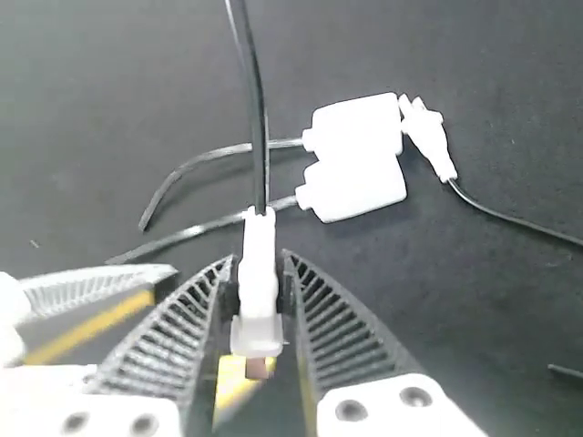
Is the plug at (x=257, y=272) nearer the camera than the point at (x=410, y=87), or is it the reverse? plug at (x=257, y=272)
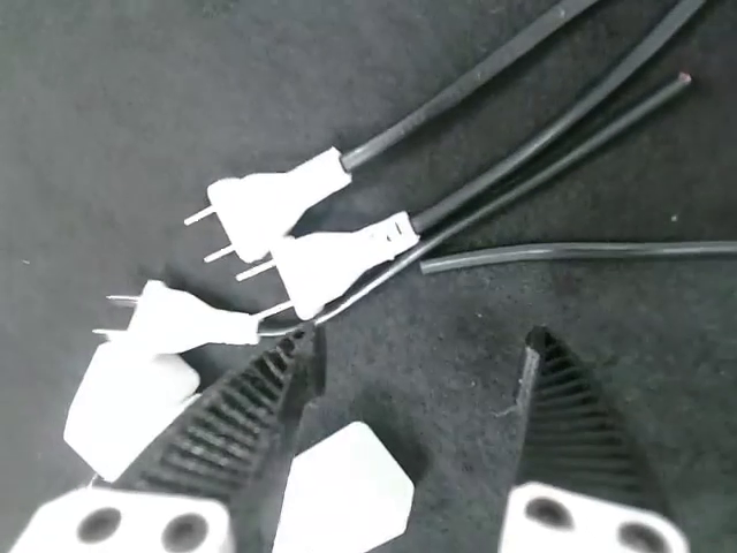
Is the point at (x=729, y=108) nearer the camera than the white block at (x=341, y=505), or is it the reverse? point at (x=729, y=108)
